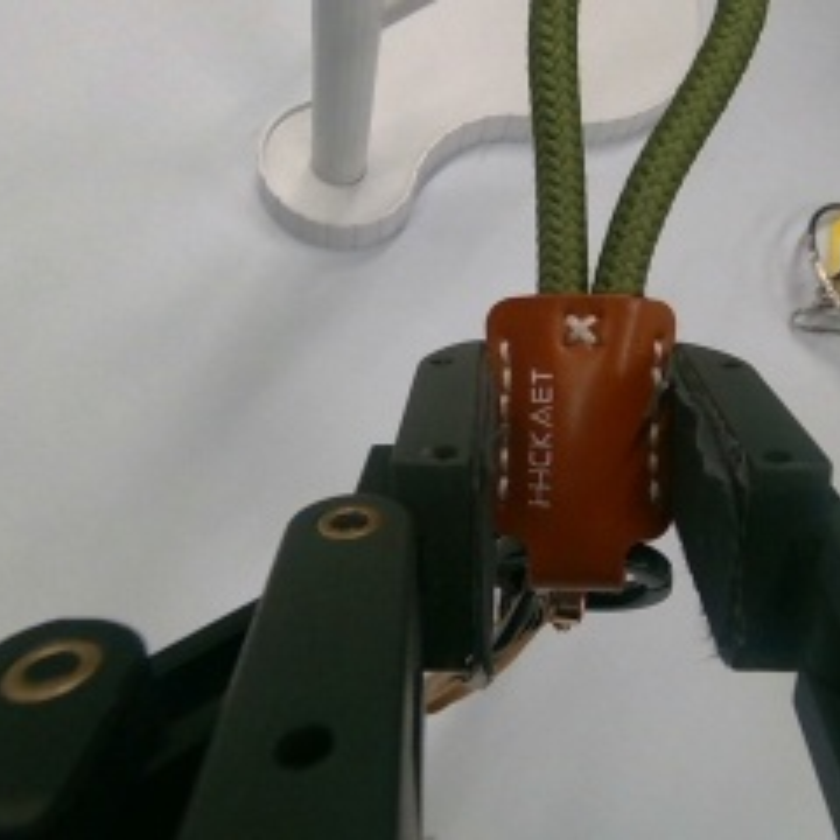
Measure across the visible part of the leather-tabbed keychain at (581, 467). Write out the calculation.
Real span ≈ 3.6 cm
Edges: (581, 295), (581, 589)
Span in pixels = 589 - 295 = 294 px
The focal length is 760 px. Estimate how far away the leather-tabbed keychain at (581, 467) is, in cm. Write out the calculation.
Depth = focal length × real span / span in pixels = 760 × 3.6 / 294 = 9.3 cm
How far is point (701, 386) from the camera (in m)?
0.092
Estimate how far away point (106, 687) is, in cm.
5.7
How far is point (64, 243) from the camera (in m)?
0.258
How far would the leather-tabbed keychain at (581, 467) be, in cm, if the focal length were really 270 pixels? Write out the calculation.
Depth = focal length × real span / span in pixels = 270 × 3.6 / 294 = 3.3 cm
